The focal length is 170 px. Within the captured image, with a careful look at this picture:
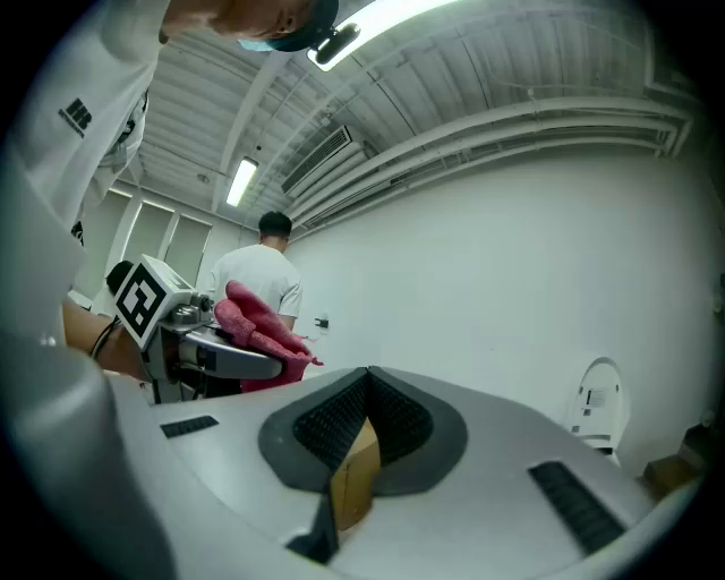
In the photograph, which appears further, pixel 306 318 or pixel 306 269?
pixel 306 269

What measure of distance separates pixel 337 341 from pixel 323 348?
29.5 cm

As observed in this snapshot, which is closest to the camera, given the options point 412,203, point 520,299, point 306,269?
point 520,299

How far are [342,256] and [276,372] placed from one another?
7.226 ft

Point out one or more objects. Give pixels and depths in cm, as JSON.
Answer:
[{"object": "cloth", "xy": [258, 323], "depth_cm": 15.4}]

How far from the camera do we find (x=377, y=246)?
1.891 meters

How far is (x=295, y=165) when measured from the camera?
6.605ft

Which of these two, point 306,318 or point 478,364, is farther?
point 306,318

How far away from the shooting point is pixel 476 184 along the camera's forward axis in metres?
1.245

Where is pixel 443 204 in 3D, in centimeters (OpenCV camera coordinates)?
(75.1, -77.6, 144.1)

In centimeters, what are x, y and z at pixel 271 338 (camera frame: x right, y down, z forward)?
(-9.4, 5.3, 15.7)

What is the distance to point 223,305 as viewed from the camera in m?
0.143

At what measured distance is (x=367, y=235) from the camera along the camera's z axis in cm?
205.2

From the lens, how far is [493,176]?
1143 millimetres

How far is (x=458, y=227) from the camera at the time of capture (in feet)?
4.304

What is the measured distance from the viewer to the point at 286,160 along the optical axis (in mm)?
1906

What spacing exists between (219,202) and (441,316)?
4.533 metres

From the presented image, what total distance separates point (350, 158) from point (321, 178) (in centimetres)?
53.9
